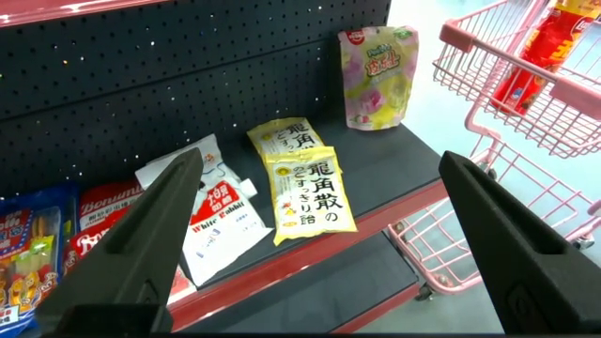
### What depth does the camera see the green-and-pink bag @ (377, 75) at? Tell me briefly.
The distance between the lens and the green-and-pink bag @ (377, 75) is 0.61 meters.

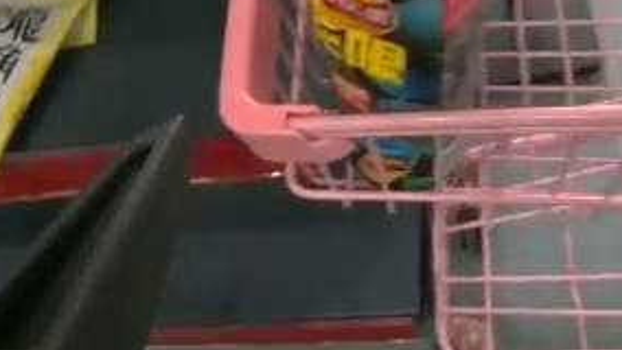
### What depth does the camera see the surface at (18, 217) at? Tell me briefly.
The distance between the lens and the surface at (18, 217) is 1.10 meters.

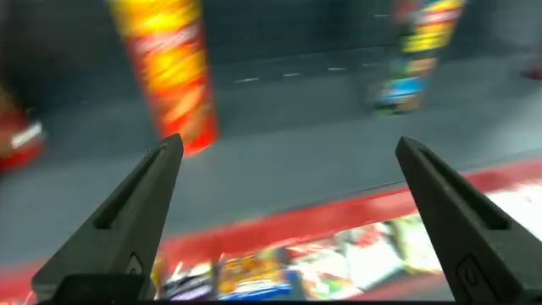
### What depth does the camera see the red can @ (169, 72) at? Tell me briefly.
The distance between the lens and the red can @ (169, 72) is 0.32 meters.

